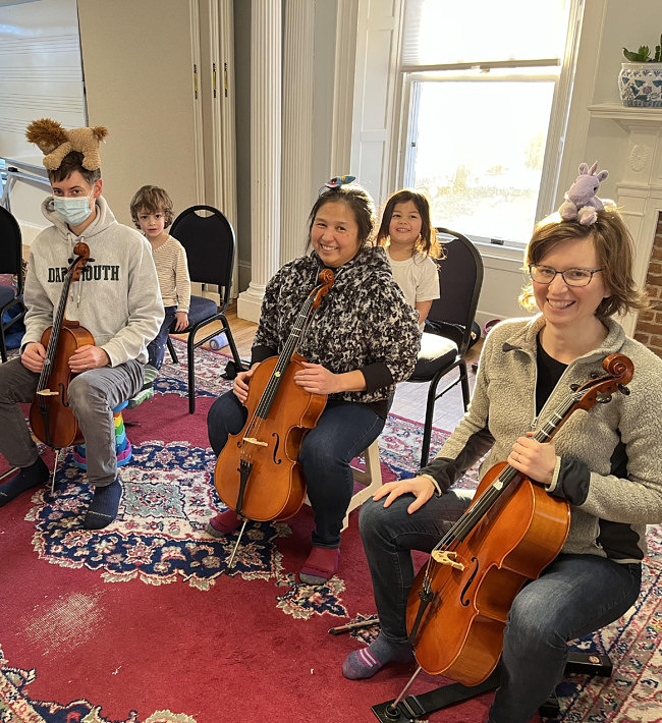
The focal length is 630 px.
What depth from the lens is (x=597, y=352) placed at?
1.18 metres

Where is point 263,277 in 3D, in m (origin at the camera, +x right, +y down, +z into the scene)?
(-0.44, -0.54, 4.05)

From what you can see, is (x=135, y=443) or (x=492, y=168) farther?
(x=492, y=168)

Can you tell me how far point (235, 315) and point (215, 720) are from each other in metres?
3.14

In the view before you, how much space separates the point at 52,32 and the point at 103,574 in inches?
207

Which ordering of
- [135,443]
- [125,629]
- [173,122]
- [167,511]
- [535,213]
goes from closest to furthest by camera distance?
[125,629] < [167,511] < [135,443] < [535,213] < [173,122]

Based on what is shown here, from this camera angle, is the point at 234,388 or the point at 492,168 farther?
the point at 492,168

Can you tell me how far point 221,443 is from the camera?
6.16 ft

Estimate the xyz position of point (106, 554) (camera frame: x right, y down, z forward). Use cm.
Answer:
(-67, 57, 187)

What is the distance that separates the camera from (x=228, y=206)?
4.25 metres

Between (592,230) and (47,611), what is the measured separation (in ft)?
5.24

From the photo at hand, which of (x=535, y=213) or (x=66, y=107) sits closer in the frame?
(x=535, y=213)

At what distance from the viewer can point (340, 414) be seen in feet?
5.88

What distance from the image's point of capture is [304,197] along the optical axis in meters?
4.13

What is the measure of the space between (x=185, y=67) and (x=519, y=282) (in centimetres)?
258

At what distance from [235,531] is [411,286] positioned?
1.06 m

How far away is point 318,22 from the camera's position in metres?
3.78

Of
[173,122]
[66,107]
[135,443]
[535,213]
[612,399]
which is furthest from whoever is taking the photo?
[66,107]

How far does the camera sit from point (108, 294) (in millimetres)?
2104

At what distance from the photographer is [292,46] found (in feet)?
12.5

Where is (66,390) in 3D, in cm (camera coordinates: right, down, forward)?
(-83, 9, 198)

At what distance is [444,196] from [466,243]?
1869mm

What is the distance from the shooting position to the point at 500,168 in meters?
3.79
